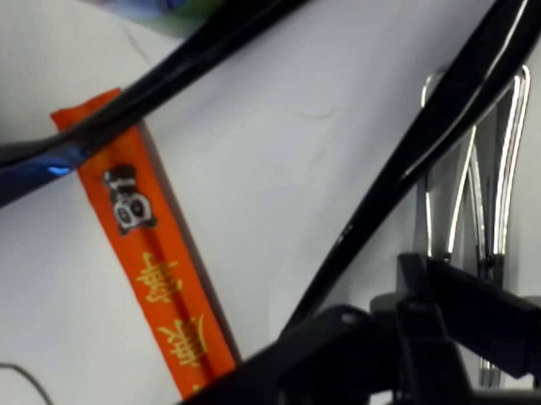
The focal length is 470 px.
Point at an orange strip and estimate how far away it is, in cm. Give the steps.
Position in the image: (127, 200)
Endpoints: (128, 275), (188, 250)
Apparent span = √((188 − 128)² + (275 − 250)²) = 65 px
True span ≈ 2.4 cm
Distance from the camera = focal length × true span ÷ apparent span = 470 × 2.4 ÷ 65 = 17.4 cm
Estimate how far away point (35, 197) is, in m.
0.173
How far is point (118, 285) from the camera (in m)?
0.181
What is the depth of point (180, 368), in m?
0.184
